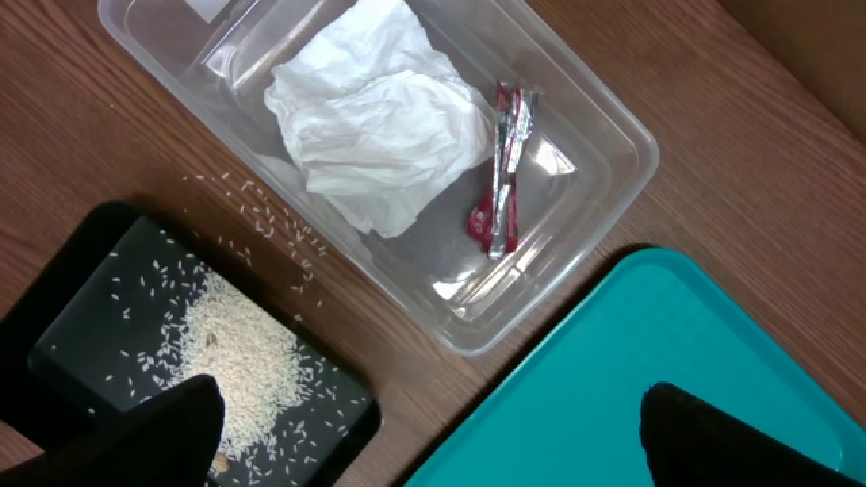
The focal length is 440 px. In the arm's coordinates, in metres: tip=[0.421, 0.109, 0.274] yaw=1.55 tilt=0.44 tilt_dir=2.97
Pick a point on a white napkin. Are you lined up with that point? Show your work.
White napkin: pixel (383, 117)
Where the gripper would land: (411, 277)
Error right in the picture ≈ -0.023 m
Error up in the picture ≈ 0.123 m
Picture right, in the arm's axes = (cos(yaw), sin(yaw)) = (cos(1.55), sin(1.55)) = (0.021, 1.000)
Picture up, in the arm's axes = (-sin(yaw), cos(yaw)) = (-1.000, 0.021)
Move = error right * picture right + error up * picture up = -0.023 * (0.021, 1.000) + 0.123 * (-1.000, 0.021) = (-0.123, -0.020) m
Goal = tip + move = (0.421, 0.109) + (-0.123, -0.020) = (0.298, 0.089) m
Length of the move = sqrt((-0.123)^2 + (-0.020)^2) = 0.125 m
Lined up (within 0.02 m)? 0.125 >= 0.02, so no
